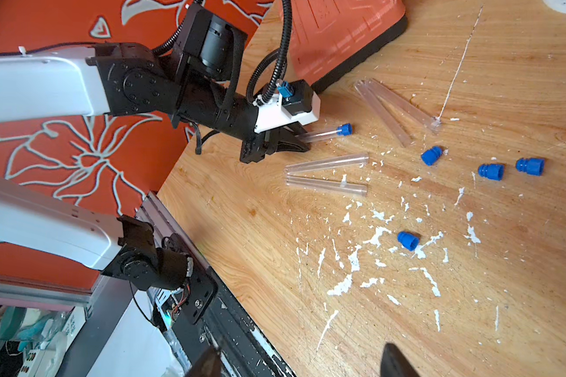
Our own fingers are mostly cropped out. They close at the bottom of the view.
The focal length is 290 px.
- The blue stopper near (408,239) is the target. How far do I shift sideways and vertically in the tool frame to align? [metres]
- right by 0.117 m, down by 0.102 m
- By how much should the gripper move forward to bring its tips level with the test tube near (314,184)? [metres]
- 0.345 m
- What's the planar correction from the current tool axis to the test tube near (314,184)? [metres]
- right by 0.017 m, down by 0.101 m
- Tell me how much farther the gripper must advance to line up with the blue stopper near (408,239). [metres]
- 0.212 m
